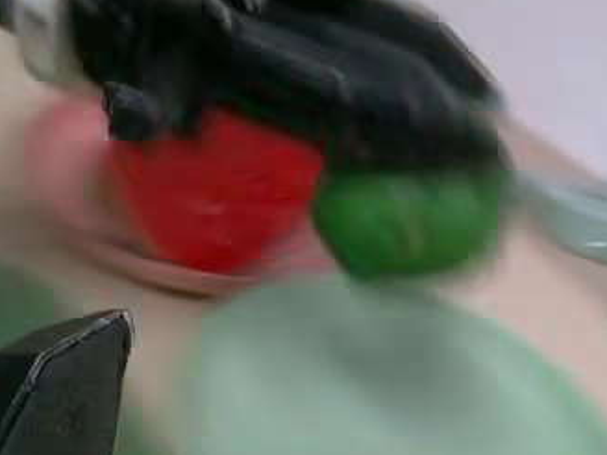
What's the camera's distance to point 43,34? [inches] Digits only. 6.5
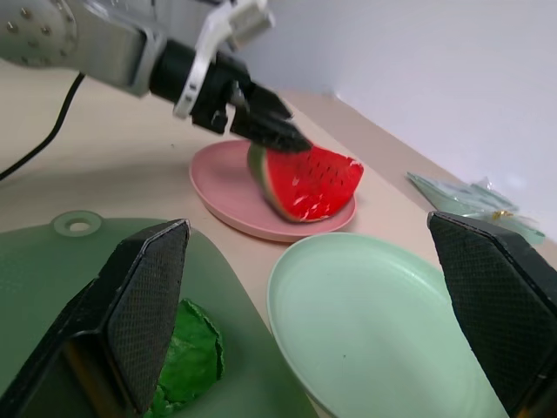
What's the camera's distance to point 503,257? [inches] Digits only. 2.7
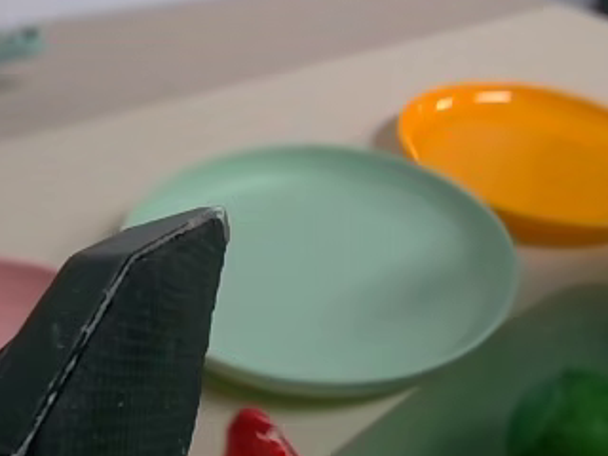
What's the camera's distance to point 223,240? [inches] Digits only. 4.0
